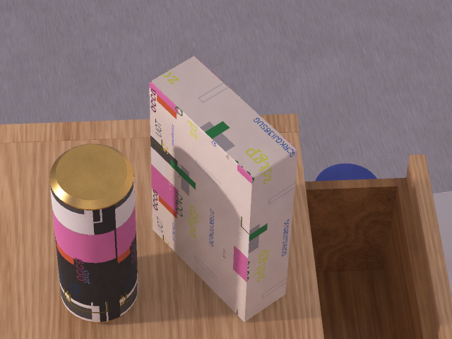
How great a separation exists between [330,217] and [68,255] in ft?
0.943

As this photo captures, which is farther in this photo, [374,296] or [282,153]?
[374,296]

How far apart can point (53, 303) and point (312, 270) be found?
182mm

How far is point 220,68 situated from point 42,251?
58.99 inches

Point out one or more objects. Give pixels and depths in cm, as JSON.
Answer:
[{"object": "can", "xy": [95, 232], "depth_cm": 103.3}]

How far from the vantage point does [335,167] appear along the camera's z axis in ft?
4.946

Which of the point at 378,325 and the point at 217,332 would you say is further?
the point at 378,325

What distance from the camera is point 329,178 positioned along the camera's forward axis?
1499 mm

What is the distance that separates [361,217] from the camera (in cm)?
128.4

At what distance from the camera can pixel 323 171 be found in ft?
4.932

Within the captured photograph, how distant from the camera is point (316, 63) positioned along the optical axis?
2643 millimetres

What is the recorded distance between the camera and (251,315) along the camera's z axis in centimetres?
111.9

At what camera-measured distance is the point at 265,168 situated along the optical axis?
1003mm

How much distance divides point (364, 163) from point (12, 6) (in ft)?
2.142

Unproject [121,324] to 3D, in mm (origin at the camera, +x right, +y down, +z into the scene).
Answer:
(-71, 105, 1117)

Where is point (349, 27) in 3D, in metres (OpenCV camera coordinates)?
(0.202, -0.234, 2.696)

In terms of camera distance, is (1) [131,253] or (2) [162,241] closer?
(1) [131,253]

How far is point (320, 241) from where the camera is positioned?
1306mm
